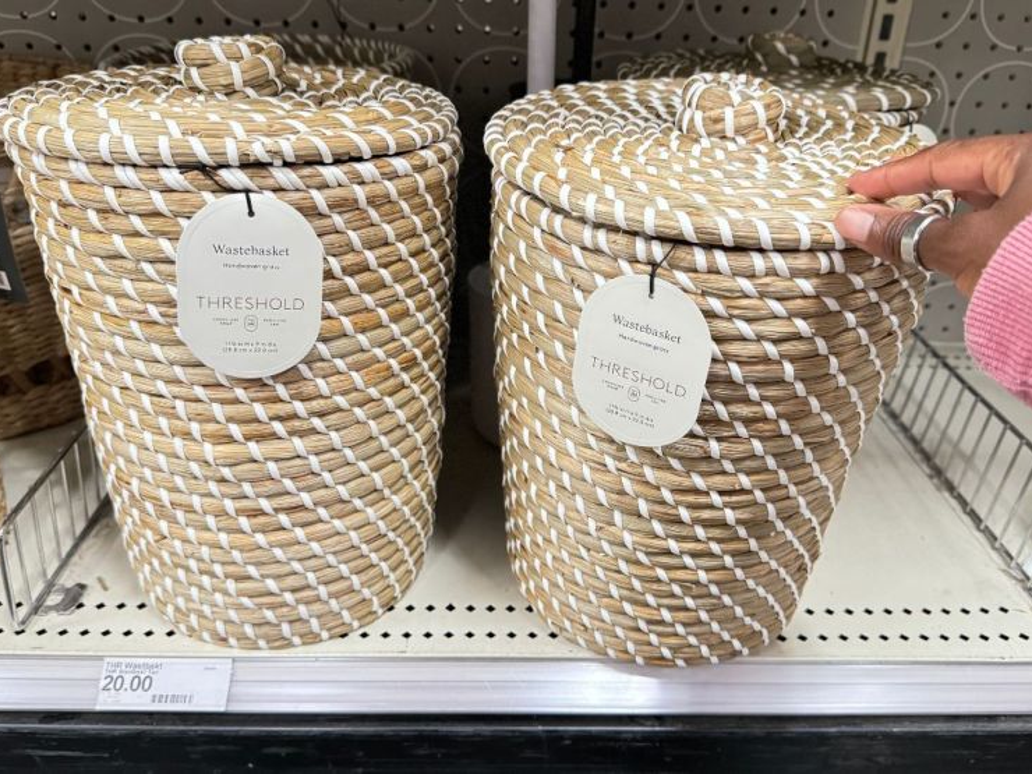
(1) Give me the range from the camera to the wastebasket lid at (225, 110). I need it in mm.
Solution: That's 632 mm.
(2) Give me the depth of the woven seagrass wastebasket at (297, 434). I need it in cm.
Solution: The depth is 67.9 cm.
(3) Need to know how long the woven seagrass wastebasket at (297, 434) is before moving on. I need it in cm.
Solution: 34.2 cm end to end.
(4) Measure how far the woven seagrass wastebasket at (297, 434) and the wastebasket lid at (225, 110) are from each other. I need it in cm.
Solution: 18.2 cm or so.
